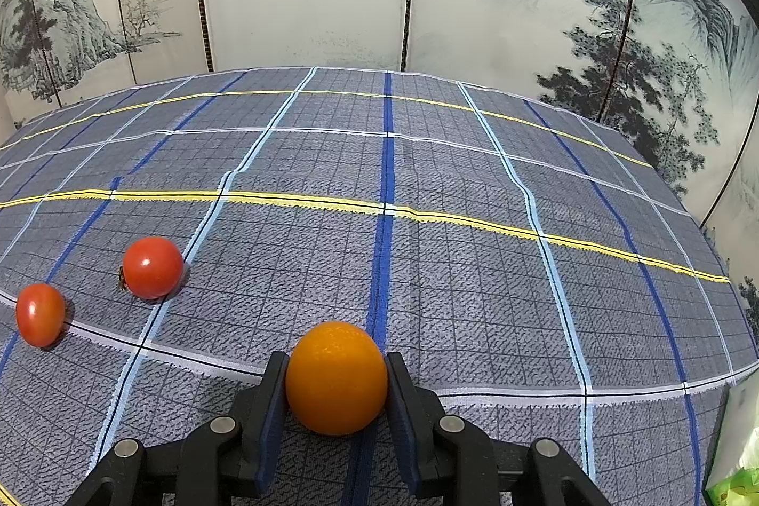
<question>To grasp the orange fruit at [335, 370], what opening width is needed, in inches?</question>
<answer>approx. 1.2 inches</answer>
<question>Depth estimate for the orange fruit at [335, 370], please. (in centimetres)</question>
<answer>approx. 9.4 centimetres</answer>
